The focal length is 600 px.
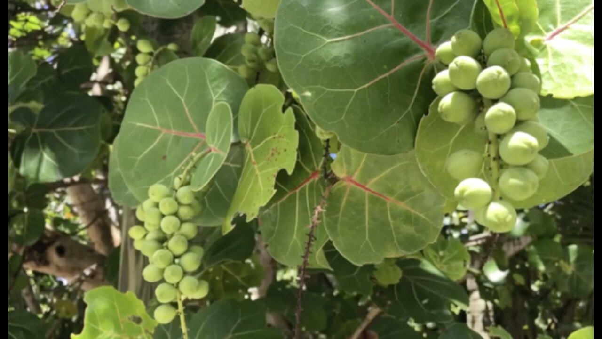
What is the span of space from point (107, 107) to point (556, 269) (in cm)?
118

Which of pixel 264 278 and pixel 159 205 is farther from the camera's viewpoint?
pixel 264 278

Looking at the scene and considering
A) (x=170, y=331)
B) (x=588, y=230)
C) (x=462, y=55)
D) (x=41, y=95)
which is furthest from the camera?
(x=588, y=230)

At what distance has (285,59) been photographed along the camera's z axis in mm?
549

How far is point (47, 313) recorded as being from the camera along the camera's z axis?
1.74 meters

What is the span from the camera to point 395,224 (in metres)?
0.71

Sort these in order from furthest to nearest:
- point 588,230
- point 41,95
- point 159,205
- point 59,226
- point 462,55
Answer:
point 59,226 → point 588,230 → point 41,95 → point 159,205 → point 462,55

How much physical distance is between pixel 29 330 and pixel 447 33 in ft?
3.09

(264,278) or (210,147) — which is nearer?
(210,147)

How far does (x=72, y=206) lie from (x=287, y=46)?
1766 mm

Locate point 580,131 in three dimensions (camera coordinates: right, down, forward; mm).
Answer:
(239, -32, 510)

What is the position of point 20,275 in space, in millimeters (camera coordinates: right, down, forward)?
(-712, 270, 1520)

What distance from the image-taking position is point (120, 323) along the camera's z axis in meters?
0.76

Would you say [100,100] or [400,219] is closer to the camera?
[400,219]

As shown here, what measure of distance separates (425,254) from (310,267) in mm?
420

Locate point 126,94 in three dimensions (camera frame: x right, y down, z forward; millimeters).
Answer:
(-411, -177, 1408)

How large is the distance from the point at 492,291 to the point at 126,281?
3.58ft

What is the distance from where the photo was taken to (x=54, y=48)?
1832 mm

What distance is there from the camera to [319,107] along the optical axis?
1.79 ft

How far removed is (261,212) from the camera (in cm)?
78

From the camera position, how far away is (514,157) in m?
0.39

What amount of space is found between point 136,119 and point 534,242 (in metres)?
1.16

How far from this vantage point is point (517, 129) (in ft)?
1.36
